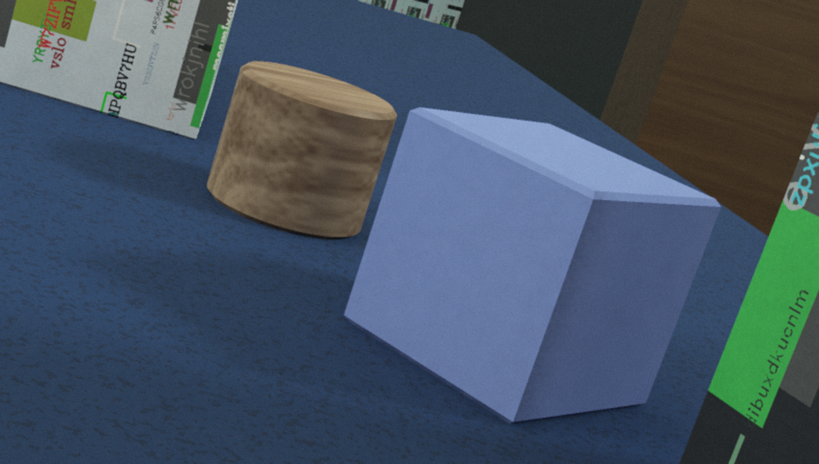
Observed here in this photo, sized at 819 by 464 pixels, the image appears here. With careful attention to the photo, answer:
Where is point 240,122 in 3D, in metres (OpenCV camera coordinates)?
(-0.043, -0.028, 0.367)

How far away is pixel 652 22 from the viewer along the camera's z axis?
2443 mm

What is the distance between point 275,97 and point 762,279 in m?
0.148

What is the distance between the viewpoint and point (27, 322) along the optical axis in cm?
25.9

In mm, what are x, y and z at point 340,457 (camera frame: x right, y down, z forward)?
(-12, 38, 246)

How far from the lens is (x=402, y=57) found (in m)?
0.750

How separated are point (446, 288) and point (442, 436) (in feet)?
0.124

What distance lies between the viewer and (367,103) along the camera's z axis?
375 mm

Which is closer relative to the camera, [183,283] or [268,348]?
[268,348]

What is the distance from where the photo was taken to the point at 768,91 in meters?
2.426

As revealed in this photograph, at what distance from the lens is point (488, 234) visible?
28.9cm

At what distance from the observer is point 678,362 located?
367 mm

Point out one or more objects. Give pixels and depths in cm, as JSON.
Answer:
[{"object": "cube", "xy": [527, 265], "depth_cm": 28.3}]

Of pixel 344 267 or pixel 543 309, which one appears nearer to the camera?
pixel 543 309

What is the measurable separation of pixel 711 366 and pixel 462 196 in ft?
0.368

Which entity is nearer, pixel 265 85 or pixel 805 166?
pixel 805 166

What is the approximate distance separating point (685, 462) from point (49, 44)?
24.0cm

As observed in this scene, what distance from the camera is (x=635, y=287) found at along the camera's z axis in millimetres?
298
